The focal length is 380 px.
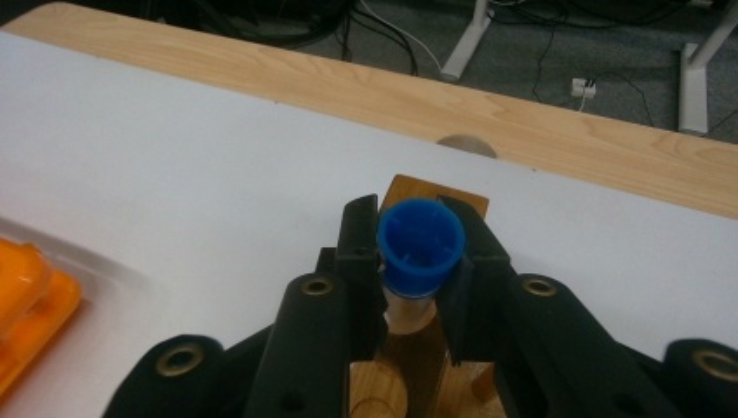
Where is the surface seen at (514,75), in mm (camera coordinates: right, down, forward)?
(515, -468, 1330)

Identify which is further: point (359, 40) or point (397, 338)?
point (359, 40)

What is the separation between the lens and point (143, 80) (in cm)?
32.9

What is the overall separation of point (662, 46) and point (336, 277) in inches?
71.84

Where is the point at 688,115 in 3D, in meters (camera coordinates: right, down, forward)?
(0.967, -0.280, 1.135)

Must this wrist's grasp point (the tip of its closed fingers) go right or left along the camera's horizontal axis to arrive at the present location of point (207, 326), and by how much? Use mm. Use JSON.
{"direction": "left", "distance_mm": 93}

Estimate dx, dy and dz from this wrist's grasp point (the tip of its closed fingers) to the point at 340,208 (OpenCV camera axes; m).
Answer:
(-0.027, -0.007, 0.126)

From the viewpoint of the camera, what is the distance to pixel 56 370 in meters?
0.187

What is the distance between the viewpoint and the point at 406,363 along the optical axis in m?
0.093

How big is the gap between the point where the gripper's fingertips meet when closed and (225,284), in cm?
13.7

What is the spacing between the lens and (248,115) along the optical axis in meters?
0.296

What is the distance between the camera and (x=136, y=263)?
221 mm

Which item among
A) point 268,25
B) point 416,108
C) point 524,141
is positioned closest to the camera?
point 524,141

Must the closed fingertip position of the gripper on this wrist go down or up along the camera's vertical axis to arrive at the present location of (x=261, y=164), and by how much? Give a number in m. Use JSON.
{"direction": "up", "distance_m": 0.037}

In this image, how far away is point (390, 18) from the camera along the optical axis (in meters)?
1.618

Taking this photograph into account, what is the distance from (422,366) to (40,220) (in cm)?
27.3

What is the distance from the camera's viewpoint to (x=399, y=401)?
95 mm

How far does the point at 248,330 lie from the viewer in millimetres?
194

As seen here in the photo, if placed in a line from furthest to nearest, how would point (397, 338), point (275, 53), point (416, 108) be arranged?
point (275, 53) > point (416, 108) > point (397, 338)

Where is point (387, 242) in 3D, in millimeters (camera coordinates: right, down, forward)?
(4, 8, 84)

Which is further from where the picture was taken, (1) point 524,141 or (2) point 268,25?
(2) point 268,25

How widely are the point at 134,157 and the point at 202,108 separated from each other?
0.064 metres

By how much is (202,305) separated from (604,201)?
245 millimetres

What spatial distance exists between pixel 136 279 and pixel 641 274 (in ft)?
0.920

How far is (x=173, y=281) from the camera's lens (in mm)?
213

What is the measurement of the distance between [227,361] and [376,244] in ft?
0.117
